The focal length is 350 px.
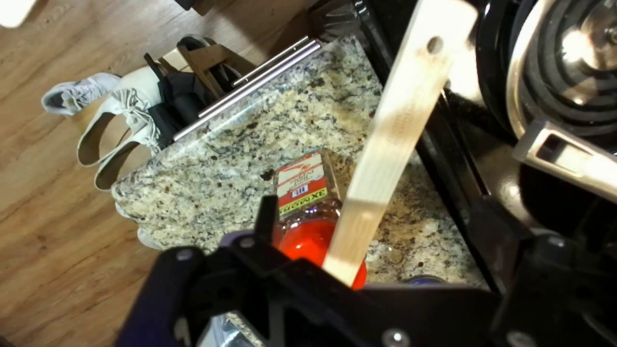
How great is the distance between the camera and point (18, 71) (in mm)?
1079

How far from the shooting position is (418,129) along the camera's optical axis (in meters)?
0.171

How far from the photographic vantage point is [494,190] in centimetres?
29.9

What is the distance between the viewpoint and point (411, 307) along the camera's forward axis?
8.9 cm

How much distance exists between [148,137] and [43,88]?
0.705 meters

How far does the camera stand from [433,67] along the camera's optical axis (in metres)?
0.159

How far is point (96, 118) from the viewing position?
67.6 cm

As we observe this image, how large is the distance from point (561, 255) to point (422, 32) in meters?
0.102

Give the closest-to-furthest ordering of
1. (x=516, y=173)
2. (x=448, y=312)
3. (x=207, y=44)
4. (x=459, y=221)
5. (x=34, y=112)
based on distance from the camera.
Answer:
(x=448, y=312) < (x=516, y=173) < (x=459, y=221) < (x=207, y=44) < (x=34, y=112)

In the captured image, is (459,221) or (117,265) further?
(117,265)

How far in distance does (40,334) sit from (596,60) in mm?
1968

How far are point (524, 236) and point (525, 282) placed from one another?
0.137 feet

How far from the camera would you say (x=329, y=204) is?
9.35 inches

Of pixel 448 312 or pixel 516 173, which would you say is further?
pixel 516 173

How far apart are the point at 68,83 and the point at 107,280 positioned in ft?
2.515

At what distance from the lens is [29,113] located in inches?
44.37

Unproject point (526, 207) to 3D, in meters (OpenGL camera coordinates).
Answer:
(0.188, -0.029, -0.308)

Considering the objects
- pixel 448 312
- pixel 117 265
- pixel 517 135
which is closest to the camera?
pixel 448 312

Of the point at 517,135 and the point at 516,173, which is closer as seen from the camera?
the point at 517,135

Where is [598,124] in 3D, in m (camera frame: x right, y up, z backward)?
(0.220, 0.038, -0.270)

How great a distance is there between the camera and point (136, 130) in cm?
67.2

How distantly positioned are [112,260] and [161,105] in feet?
3.156

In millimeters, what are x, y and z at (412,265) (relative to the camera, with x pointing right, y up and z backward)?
(112, -102, -393)
